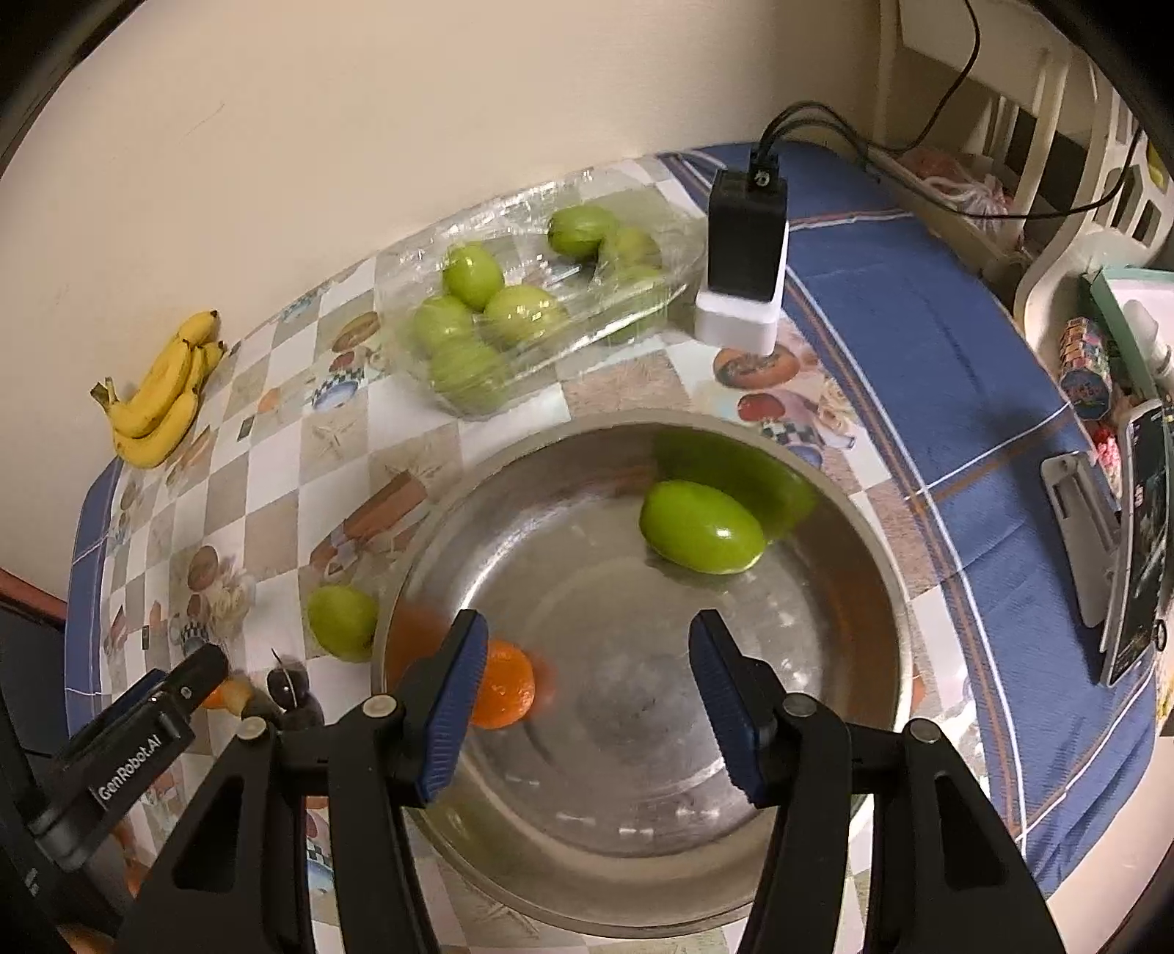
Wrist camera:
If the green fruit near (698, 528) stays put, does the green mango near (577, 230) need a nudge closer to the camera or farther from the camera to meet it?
Closer.
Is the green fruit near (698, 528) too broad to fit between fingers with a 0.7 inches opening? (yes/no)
Yes.
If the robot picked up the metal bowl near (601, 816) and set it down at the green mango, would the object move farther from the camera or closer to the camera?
Farther.
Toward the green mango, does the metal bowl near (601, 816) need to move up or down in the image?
Up.
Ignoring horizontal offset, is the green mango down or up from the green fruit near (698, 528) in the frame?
Up.
